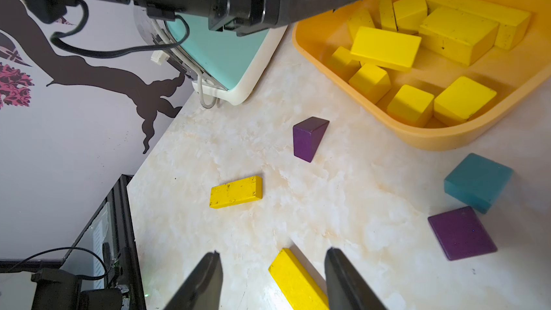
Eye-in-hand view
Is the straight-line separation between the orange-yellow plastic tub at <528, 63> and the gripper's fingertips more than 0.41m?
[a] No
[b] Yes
[a] No
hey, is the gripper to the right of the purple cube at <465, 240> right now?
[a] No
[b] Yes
[a] No
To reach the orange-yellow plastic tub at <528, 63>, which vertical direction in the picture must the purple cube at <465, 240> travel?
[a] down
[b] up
[b] up
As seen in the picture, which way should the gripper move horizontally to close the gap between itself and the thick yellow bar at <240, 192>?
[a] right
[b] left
[b] left
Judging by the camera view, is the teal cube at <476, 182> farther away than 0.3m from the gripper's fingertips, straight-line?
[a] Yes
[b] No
[b] No
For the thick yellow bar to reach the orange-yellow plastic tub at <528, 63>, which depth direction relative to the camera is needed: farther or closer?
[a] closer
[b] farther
[a] closer
